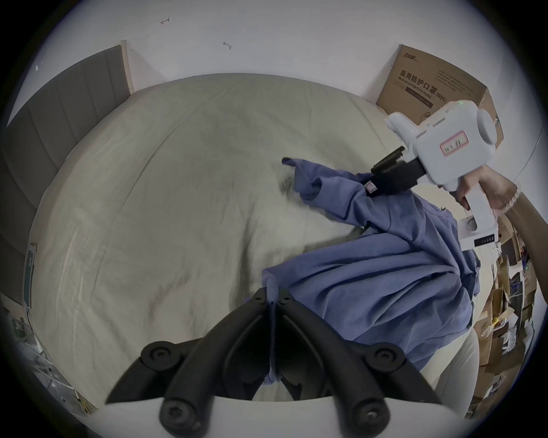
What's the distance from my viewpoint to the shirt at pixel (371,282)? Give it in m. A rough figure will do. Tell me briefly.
About 0.14 m from the camera.

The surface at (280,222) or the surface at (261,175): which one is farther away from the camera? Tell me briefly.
the surface at (261,175)

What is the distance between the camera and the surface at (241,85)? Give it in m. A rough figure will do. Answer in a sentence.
The surface at (241,85) sits about 0.45 m away.

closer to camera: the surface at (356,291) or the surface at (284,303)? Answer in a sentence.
The surface at (284,303) is nearer the lens.

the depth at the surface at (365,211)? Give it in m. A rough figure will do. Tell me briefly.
Maybe 0.18 m.

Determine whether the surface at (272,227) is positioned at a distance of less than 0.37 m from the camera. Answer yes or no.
yes

